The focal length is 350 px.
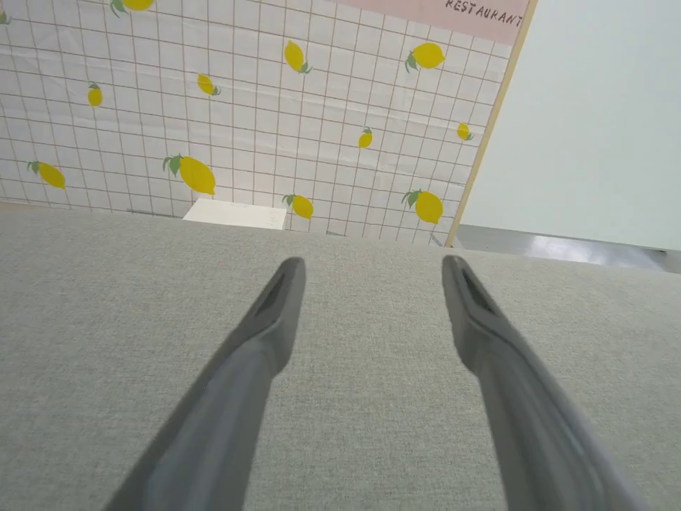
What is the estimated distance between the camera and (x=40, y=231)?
339 millimetres

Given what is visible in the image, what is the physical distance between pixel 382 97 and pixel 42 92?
71.8 cm

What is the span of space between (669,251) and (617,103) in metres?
0.71

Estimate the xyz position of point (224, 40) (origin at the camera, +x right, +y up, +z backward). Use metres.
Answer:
(-0.231, 0.429, -0.684)

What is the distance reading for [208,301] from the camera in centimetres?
28.1

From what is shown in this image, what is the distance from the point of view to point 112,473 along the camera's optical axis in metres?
0.17

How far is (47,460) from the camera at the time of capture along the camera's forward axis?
6.90 inches

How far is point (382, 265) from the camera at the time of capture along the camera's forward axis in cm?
36.0

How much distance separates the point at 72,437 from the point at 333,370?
0.15 m

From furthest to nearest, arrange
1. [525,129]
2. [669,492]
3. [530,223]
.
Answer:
[530,223] > [525,129] > [669,492]

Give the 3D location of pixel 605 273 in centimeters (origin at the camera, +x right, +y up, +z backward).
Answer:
(34.7, -2.4, -43.5)

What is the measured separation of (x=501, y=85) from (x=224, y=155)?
0.65 meters

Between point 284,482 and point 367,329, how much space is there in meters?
0.12

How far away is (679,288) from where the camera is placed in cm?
44.8

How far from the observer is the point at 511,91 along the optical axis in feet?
3.01

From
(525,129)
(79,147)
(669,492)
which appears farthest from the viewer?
(525,129)

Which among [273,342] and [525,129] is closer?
[273,342]

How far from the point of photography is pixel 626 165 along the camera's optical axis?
41.34 inches

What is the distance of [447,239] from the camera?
3.094 feet

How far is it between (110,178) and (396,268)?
0.79 metres

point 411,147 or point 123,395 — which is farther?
point 411,147

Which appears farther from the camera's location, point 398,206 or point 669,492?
point 398,206

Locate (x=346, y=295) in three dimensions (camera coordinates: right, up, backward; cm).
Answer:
(0.6, -3.5, -30.8)
